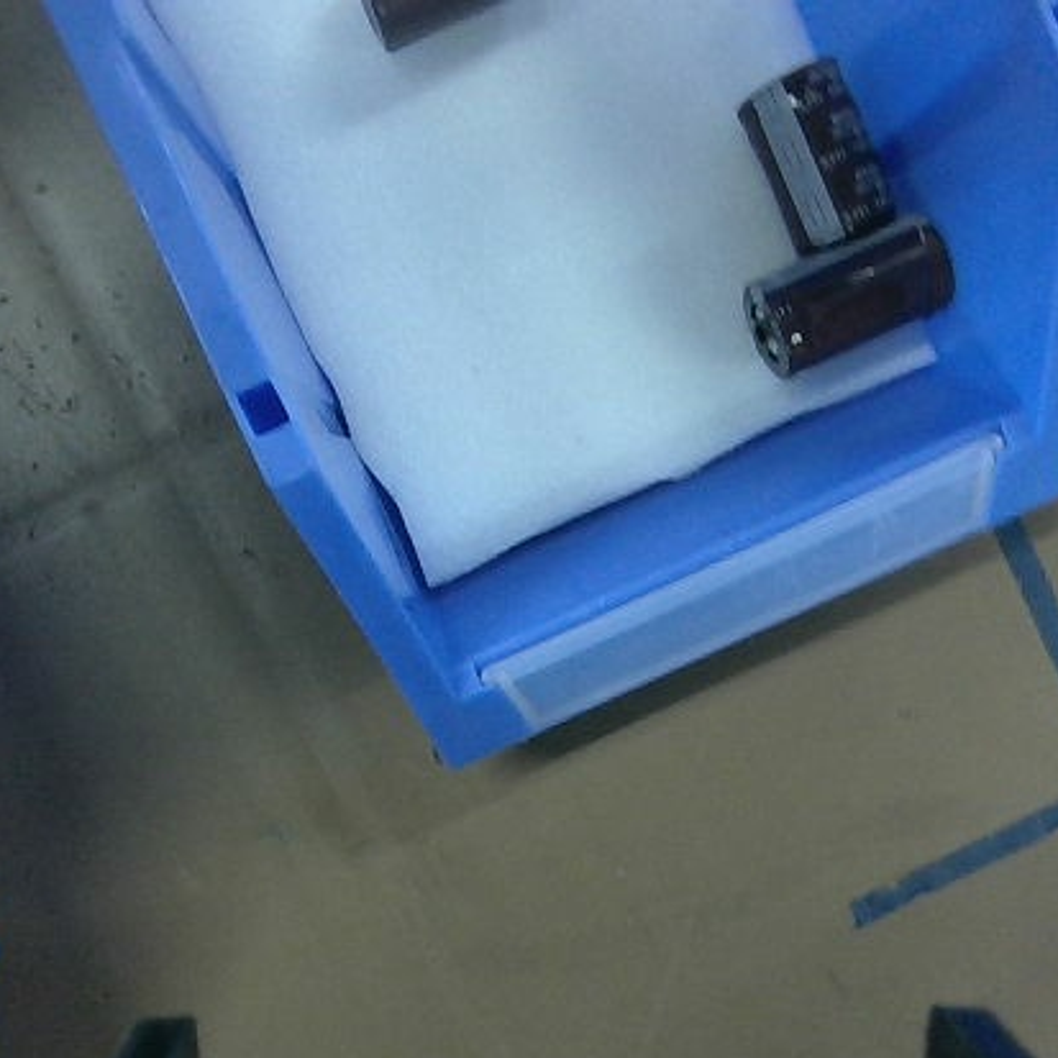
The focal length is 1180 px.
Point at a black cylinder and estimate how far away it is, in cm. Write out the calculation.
Location: (841, 295)
Edges: (831, 250), (870, 339)
Size in the image = sqrt((870 - 831)**2 + (339 - 250)**2) = 97 px
Real size ~ 2.9 cm
Depth = focal length * real size / size in the image = 1180 * 2.9 / 97 = 35.3 cm
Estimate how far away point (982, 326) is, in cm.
34.0
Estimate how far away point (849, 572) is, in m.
0.36
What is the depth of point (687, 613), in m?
0.35
